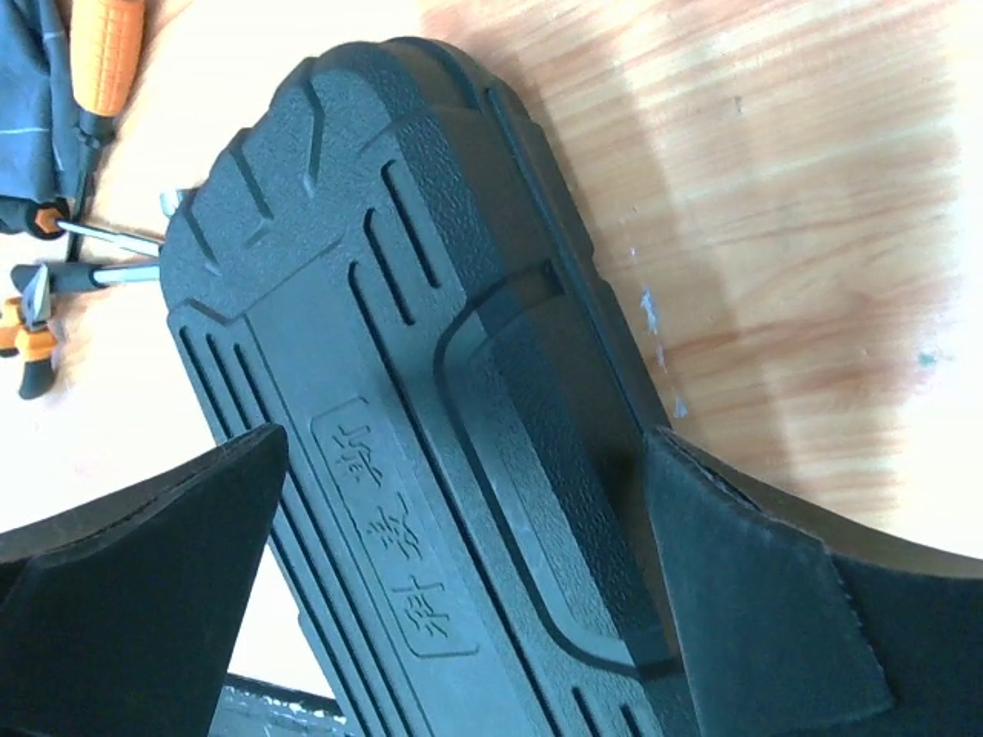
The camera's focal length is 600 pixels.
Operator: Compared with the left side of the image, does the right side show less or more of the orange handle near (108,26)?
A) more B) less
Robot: B
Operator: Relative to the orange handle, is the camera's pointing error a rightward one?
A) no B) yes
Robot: B
